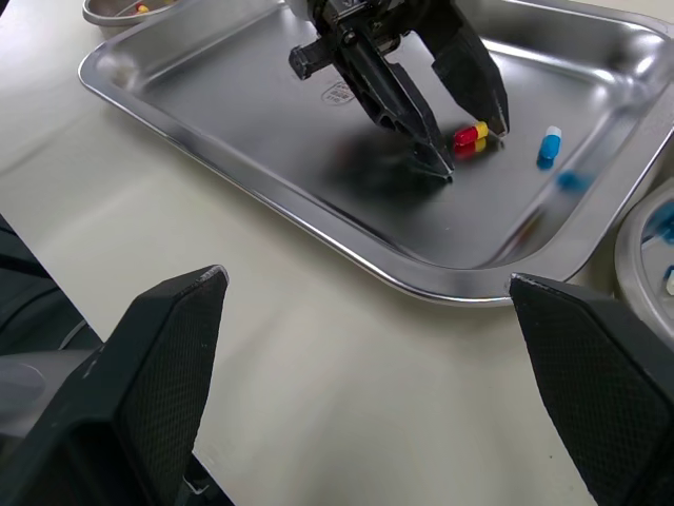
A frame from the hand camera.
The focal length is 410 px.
range to the spot at (588, 224): 13.7 cm
excess range of the spot at (44, 218) relative to the spot at (453, 350): 7.3 cm
lens-to-spot at (645, 251) distance: 15.3 cm
the spot at (645, 338) camera distance: 6.6 cm
depth order the spot at (274, 395) vs the spot at (199, 217) - farther: the spot at (199, 217)
d(the spot at (645, 251), the spot at (588, 224)): 3.6 cm
